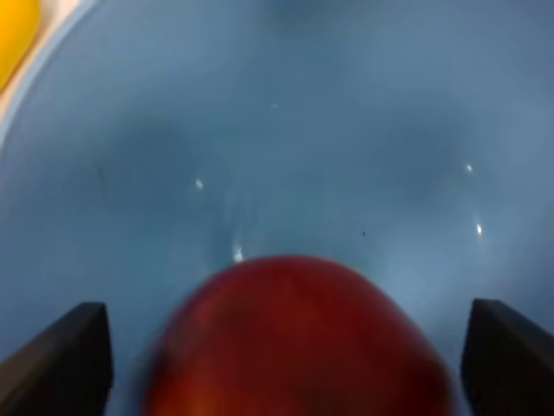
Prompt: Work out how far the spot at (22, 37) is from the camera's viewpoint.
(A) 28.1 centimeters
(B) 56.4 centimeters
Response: (A)

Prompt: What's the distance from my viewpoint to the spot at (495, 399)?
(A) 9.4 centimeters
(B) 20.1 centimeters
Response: (A)

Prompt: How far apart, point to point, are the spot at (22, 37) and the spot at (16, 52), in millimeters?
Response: 8 millimeters

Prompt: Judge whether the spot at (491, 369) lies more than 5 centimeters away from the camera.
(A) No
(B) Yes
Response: (B)

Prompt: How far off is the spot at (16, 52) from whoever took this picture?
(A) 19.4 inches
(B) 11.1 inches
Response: (B)

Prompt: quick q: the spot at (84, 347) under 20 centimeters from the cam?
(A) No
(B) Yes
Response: (B)

